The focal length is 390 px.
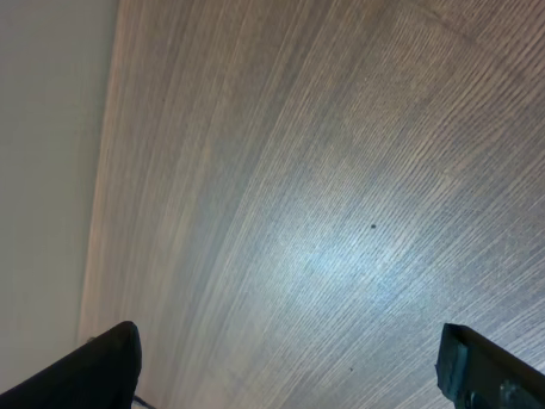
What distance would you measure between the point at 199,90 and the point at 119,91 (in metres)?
0.134

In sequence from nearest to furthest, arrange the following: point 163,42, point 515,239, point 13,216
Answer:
point 515,239
point 163,42
point 13,216

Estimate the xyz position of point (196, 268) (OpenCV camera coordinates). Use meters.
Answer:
(-0.090, 0.077, 0.469)

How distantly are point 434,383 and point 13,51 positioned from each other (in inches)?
19.12

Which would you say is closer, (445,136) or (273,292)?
(445,136)

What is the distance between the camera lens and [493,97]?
0.228 metres

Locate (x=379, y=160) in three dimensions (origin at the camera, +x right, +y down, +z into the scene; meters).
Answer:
(0.081, -0.033, 0.286)

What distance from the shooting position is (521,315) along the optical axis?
0.254m

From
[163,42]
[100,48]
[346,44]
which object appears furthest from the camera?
[100,48]

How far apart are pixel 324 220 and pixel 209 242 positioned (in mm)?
160

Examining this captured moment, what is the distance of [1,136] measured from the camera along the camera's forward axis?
424mm

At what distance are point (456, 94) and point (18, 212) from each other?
1.685 ft

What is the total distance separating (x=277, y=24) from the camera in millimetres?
306

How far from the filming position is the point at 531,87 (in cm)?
21.4

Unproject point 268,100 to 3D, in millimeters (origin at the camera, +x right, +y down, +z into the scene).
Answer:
(-3, -89, 332)

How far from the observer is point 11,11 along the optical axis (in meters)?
0.357

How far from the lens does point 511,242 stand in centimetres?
24.6

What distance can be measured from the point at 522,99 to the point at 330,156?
0.139 meters

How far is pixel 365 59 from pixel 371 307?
20.2 centimetres

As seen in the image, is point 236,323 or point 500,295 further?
point 236,323

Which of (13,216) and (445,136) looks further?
(13,216)

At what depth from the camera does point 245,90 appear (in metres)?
0.346

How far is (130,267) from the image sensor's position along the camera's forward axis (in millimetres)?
566
